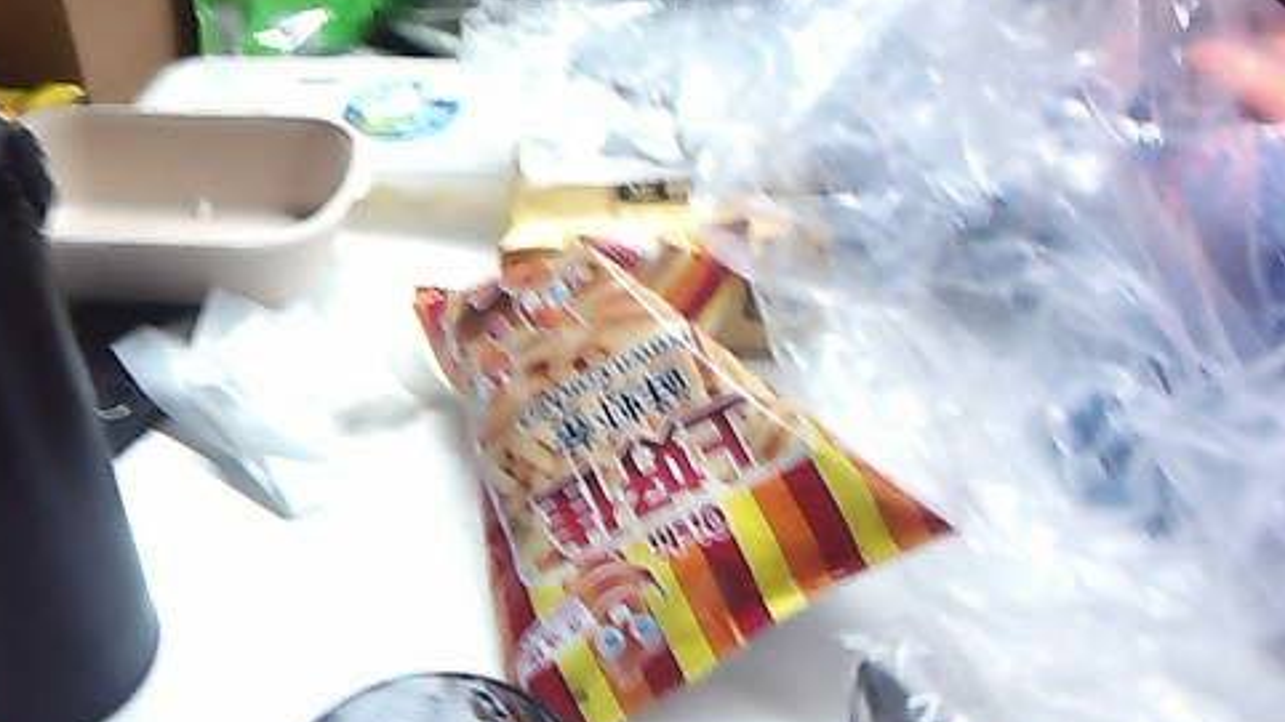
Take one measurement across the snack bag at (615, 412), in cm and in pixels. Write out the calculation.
Real size ≈ 15.3 cm
Edges: (524, 259), (751, 638)
Size in pixels = √((751 − 524)² + (638 − 259)²) = 442 px
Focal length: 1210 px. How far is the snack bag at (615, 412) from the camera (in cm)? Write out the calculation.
Distance = focal length × real size ÷ size in pixels = 1210 × 15.3 ÷ 442 = 41.9 cm
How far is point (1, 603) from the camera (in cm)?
34.7
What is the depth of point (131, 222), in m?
0.61
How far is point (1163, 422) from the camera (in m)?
0.31
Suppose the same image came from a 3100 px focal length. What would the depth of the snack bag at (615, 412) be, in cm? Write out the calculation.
Distance = focal length × real size ÷ size in pixels = 3100 × 15.3 ÷ 442 = 107.3 cm
